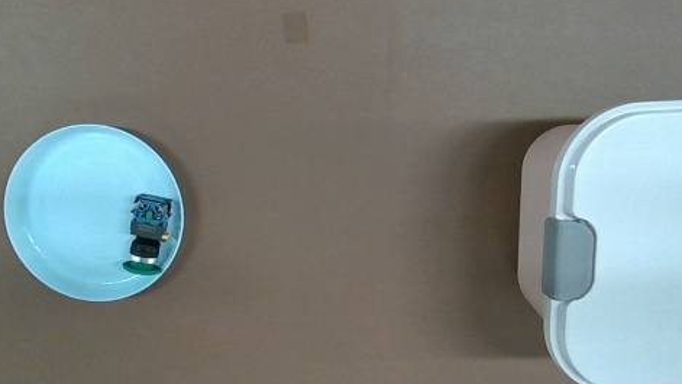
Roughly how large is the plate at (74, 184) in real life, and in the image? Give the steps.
True span ≈ 18.1 cm
Edges: (5, 213), (181, 213)
Span in pixels = 181 - 5 = 176 px
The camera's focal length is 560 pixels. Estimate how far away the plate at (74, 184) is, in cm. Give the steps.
Distance = focal length × true span / span in pixels = 560 × 18.1 / 176 = 57.6 cm
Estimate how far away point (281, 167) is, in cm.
57.4
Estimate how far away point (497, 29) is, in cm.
54.8
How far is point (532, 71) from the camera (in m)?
0.553
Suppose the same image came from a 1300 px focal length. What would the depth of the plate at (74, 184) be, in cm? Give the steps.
Distance = focal length × true span / span in pixels = 1300 × 18.1 / 176 = 133.7 cm
